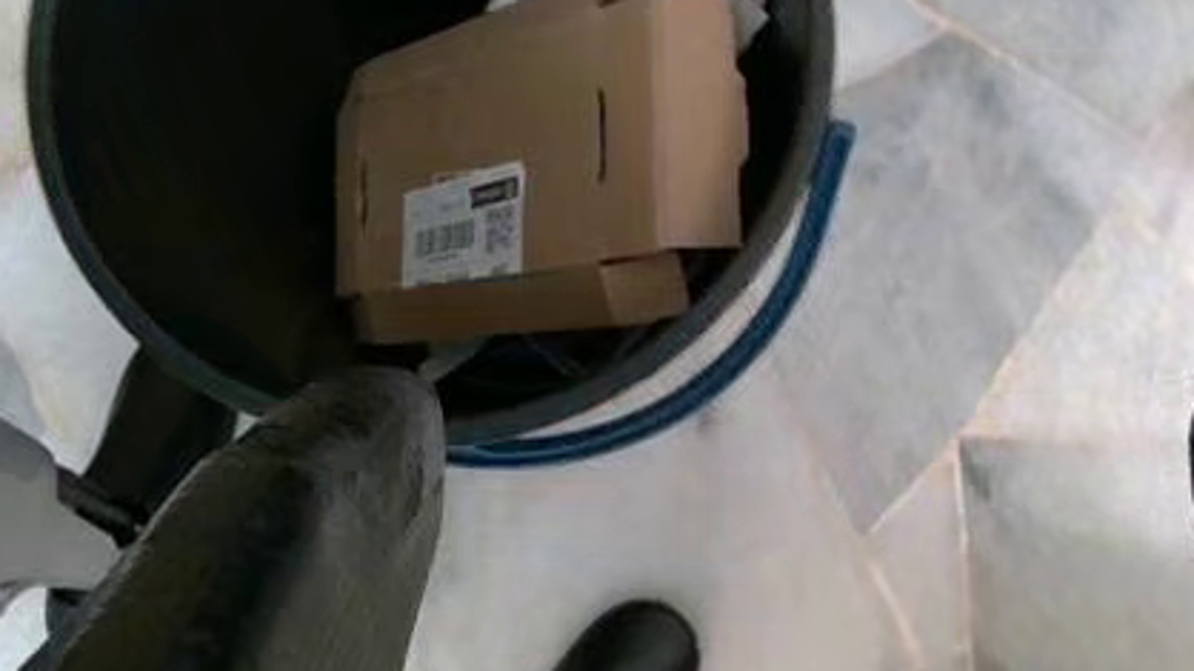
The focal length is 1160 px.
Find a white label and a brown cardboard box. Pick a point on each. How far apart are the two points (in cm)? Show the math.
White label: at (464, 221), depth ≈ 54.2 cm
Brown cardboard box: at (538, 149), depth ≈ 50.3 cm
Offset in the image plane ≈ 4.8 cm
Depth offset = 54.2 − 50.3 = 3.9 cm
Total distance = √(offset in the image plane² + depth offset²) = √(4.8² + 3.9²) = 6.2 cm
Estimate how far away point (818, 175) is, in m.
0.434
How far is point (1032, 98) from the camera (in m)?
0.681
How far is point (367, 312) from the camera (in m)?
0.593
